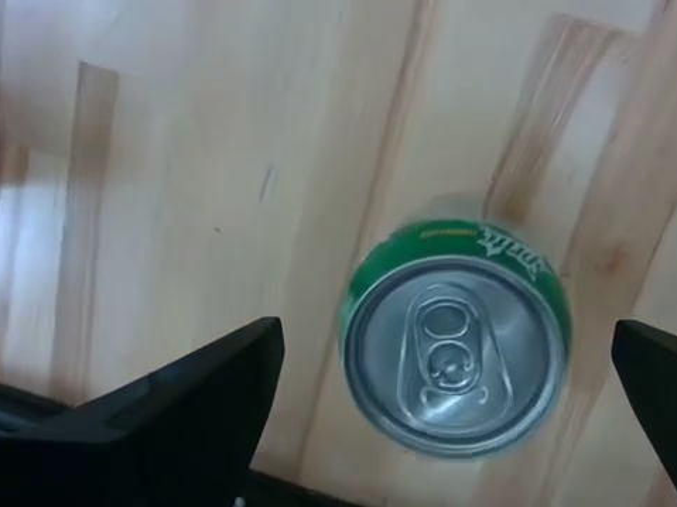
Right now, the green can at column 455, row 332 is 0.2 cm from the gripper tips.
